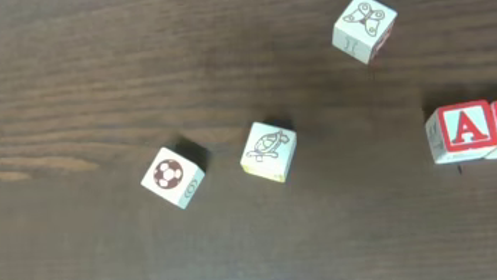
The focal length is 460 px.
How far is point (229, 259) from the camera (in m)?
0.325
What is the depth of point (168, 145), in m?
0.354
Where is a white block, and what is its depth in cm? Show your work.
Pixel: (175, 175)
Edges: (151, 165), (195, 190)
Apparent size = sqrt((195 - 151)^2 + (190 - 165)^2) = 51 px
Physical size ≈ 3.4 cm
Depth = focal length * physical size / apparent size = 460 * 3.4 / 51 = 30.7 cm
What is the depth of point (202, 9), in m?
0.373
